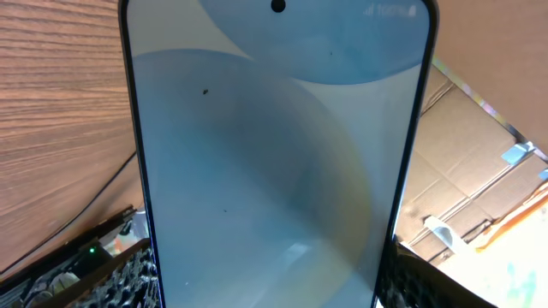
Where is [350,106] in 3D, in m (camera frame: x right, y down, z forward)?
(0.020, -0.012, 0.072)

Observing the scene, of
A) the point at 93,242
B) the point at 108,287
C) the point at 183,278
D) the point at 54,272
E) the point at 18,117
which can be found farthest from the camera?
the point at 93,242

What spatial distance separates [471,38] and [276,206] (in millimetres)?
646

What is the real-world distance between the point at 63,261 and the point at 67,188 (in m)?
0.200

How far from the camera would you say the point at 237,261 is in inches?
3.53

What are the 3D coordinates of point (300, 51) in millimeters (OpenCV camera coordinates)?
(6, -25, 67)

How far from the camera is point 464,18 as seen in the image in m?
0.502

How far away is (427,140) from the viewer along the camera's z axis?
86.6cm

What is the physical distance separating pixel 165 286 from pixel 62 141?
293 mm

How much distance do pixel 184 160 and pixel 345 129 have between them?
0.147ft

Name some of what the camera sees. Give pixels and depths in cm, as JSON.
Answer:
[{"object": "phone", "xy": [274, 154], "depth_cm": 7.7}]

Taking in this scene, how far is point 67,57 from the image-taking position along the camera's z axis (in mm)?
233

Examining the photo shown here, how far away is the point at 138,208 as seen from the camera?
0.708 meters

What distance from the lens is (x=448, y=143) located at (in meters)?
0.855

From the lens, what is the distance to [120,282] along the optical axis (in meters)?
0.069

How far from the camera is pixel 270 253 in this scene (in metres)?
0.089

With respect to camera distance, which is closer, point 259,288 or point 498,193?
point 259,288

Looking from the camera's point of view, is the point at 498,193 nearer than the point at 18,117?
No
